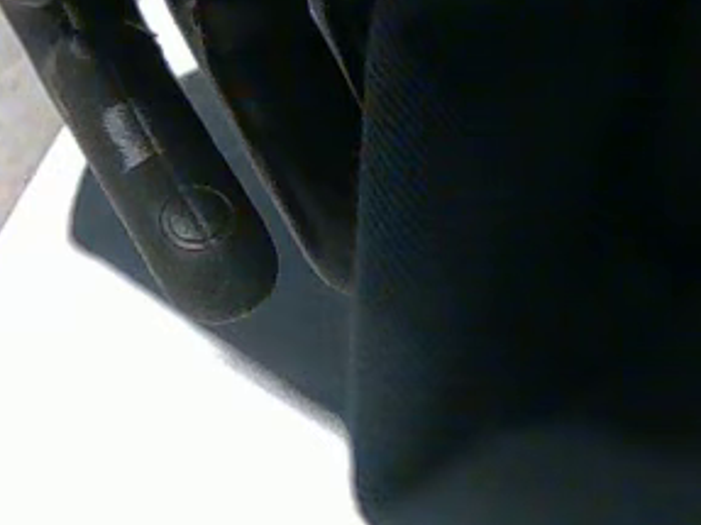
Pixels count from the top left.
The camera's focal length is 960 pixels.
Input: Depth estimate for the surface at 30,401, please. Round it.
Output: 50 cm
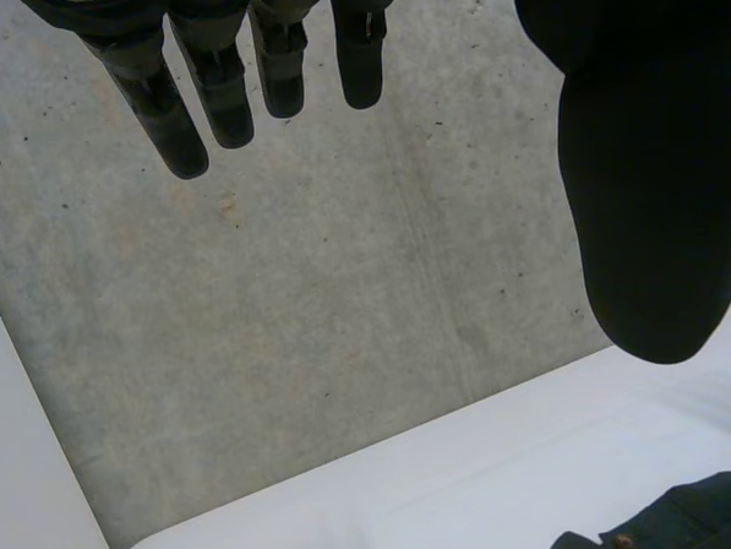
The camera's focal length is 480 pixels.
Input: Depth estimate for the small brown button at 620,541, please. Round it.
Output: 38 cm
